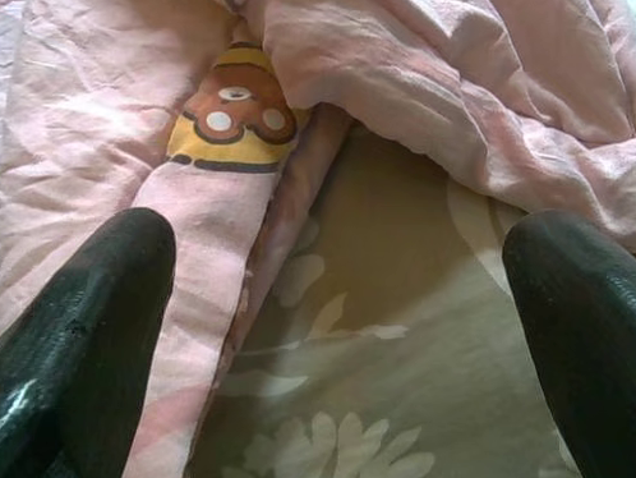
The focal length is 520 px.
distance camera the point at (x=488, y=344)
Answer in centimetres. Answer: 22 cm
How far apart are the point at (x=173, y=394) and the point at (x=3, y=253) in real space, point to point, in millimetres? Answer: 91 mm
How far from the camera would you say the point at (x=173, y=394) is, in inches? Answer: 6 in
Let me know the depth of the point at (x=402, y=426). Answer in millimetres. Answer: 217 mm
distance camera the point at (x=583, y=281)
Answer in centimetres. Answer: 8 cm
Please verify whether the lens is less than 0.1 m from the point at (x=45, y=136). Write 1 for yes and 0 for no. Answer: 0
